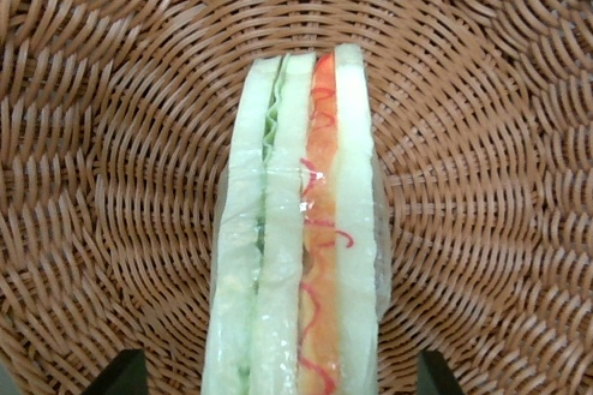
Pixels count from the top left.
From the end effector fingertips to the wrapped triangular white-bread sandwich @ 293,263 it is 4 cm.
